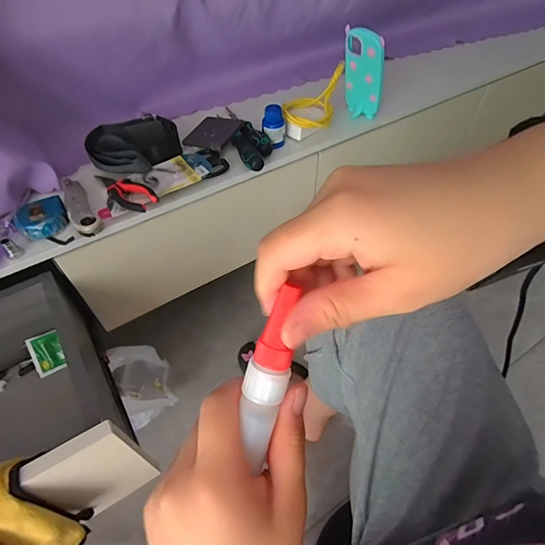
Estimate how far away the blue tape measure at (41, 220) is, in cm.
55.7
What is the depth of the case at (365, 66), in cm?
70.8
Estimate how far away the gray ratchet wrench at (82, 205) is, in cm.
58.2
